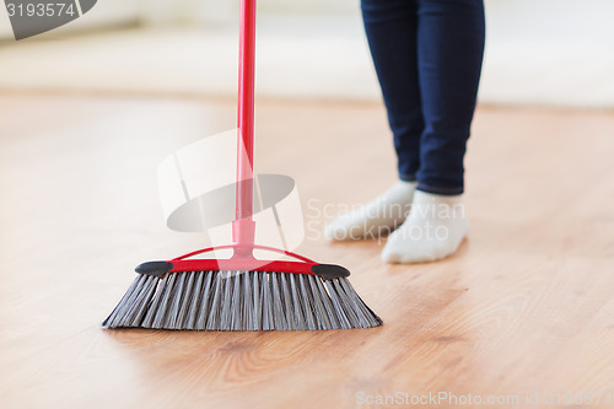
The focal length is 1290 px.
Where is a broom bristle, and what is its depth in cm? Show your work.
Location: (241, 303)
Opposite edges: (120, 301), (381, 321)
Size in pixels = √((381 − 120)² + (321 − 301)²) = 262 px
Actual size ≈ 34.0 cm
Distance from the camera = focal length × actual size ÷ size in pixels = 1290 × 34.0 ÷ 262 = 167.4 cm
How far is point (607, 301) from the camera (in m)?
1.78
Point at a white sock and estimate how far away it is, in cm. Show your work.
Location: (375, 215)
Opposite edges: (328, 238), (415, 187)
Size in pixels = √((415 − 328)² + (238 − 187)²) = 101 px
Actual size ≈ 16.5 cm
Distance from the camera = focal length × actual size ÷ size in pixels = 1290 × 16.5 ÷ 101 = 210.7 cm
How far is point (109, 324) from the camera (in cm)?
168.4
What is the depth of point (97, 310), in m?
1.76
